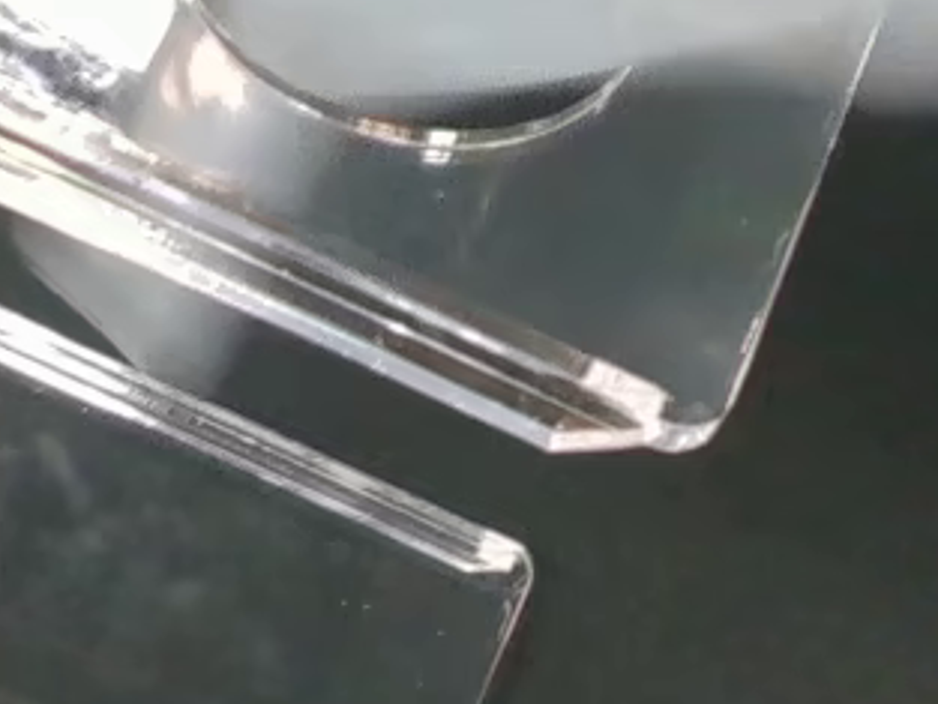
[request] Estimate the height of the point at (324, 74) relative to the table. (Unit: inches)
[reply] Its height is 7.3 inches.
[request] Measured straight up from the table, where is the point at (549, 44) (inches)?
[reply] Its height is 7.3 inches.
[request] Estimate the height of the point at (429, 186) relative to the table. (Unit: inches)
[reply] It's 7.3 inches up.
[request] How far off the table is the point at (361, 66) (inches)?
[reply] Its height is 7.3 inches.
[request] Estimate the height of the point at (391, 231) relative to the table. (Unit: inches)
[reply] Its height is 7.3 inches.
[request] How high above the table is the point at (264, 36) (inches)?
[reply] Its height is 7.3 inches.
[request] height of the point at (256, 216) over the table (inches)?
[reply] Its height is 7.2 inches.
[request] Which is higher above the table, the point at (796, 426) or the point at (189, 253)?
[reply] It's the point at (189, 253).
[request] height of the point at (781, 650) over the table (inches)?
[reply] It's 0.0 inches up.
